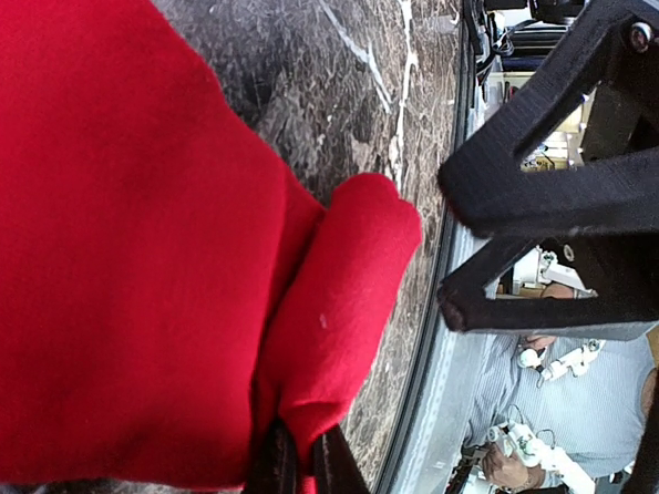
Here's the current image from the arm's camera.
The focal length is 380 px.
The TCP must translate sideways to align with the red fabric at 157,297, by 2.5 centimetres left.
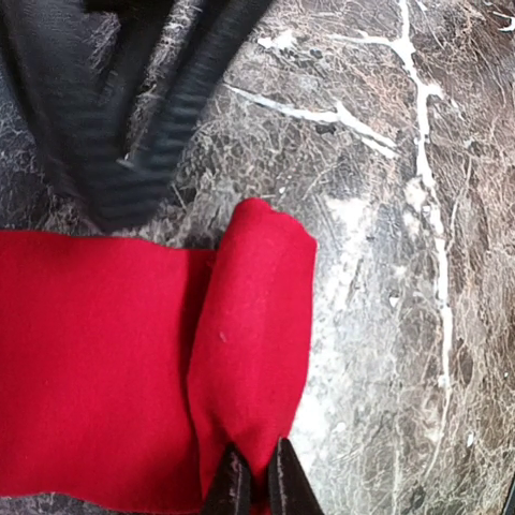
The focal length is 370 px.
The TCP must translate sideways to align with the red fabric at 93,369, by 4.4 centimetres left.
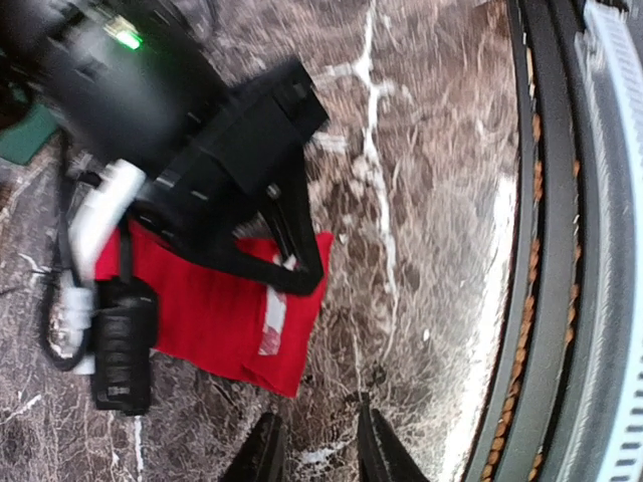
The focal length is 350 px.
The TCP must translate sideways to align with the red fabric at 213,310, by 5.9 centimetres left.
